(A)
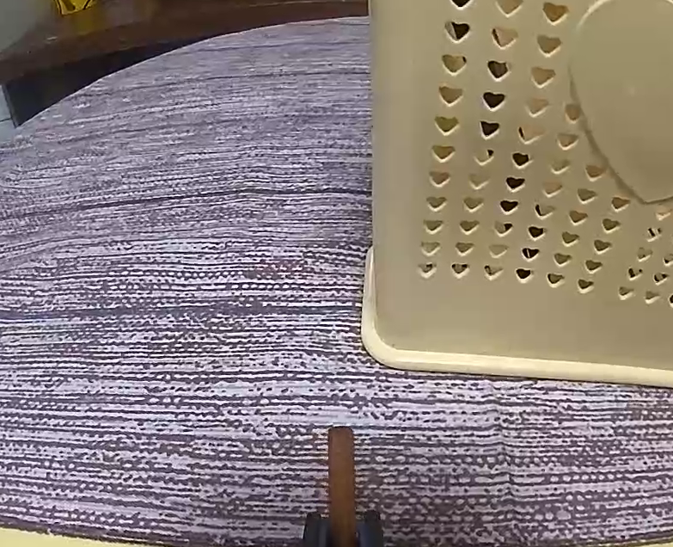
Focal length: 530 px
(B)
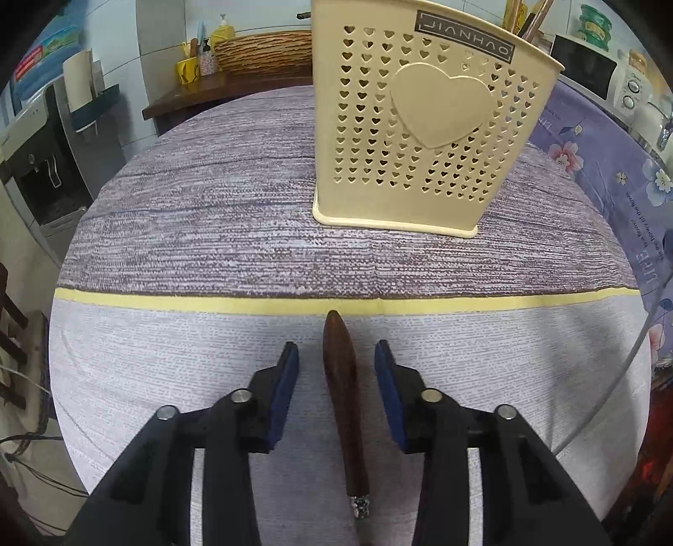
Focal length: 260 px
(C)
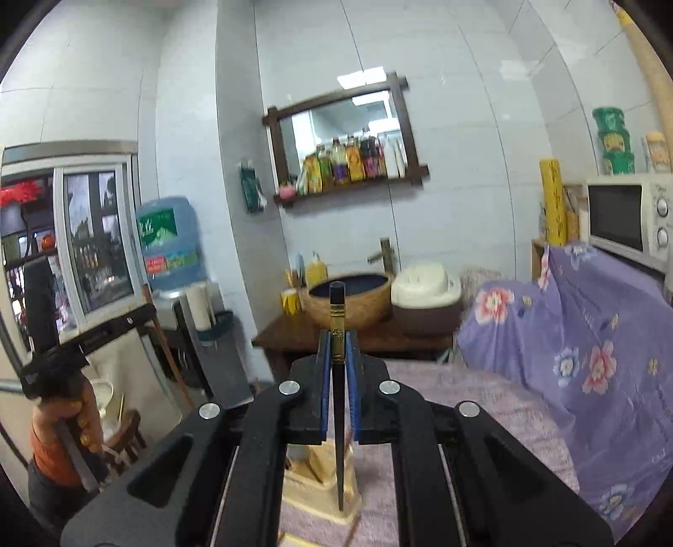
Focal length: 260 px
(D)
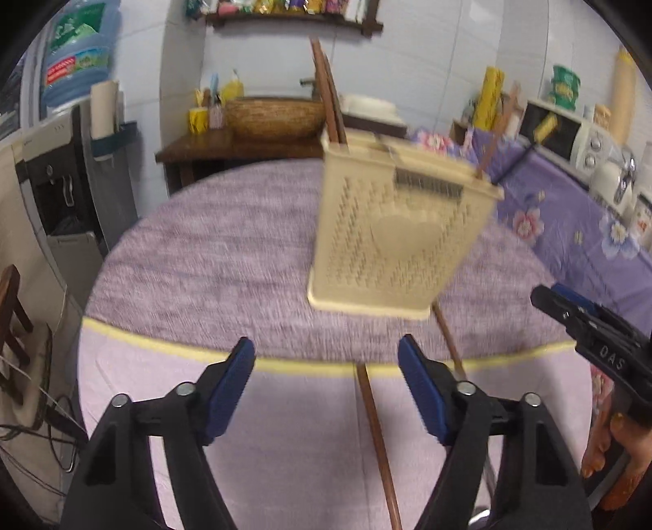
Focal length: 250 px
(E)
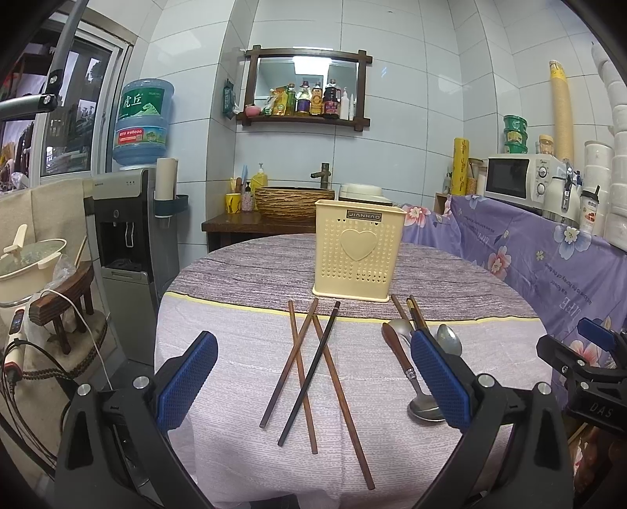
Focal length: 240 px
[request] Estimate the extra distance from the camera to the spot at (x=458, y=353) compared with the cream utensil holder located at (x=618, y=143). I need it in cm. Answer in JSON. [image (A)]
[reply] {"answer_cm": 5.6}
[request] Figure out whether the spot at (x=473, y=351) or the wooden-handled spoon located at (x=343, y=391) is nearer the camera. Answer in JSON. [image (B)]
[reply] {"answer": "wooden-handled spoon located at (x=343, y=391)"}
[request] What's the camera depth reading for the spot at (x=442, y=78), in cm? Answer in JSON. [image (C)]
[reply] {"answer_cm": 92.4}
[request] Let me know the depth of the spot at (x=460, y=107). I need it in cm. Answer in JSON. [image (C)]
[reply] {"answer_cm": 94.5}
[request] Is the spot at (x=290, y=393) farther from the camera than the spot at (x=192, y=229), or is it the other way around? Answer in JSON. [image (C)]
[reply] {"answer": "spot at (x=192, y=229)"}
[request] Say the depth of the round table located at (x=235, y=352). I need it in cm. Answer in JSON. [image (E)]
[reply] {"answer_cm": 25.6}
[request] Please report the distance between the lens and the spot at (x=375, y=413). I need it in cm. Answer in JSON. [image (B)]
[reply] {"answer_cm": 11.3}
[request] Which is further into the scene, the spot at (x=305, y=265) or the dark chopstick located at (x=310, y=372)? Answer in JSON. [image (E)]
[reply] {"answer": "spot at (x=305, y=265)"}
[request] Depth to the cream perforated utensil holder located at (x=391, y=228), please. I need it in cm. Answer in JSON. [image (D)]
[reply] {"answer_cm": 17.7}
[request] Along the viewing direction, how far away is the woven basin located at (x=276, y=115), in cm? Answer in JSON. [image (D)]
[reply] {"answer_cm": 63.5}
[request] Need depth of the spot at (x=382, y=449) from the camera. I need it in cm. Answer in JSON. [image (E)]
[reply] {"answer_cm": 14.7}
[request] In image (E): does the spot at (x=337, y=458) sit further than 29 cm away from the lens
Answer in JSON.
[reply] {"answer": false}
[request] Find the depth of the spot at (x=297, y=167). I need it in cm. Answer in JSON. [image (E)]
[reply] {"answer_cm": 133.5}
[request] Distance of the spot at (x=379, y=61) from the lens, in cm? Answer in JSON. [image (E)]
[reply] {"answer_cm": 109.1}
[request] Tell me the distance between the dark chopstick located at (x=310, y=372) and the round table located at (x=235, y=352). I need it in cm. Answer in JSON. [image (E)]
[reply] {"answer_cm": 9.0}
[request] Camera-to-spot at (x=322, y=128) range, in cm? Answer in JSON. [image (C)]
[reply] {"answer_cm": 118.2}
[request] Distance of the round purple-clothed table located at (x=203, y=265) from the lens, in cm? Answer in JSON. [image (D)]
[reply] {"answer_cm": 26.5}
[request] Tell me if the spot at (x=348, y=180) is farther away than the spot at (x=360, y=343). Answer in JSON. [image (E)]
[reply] {"answer": true}
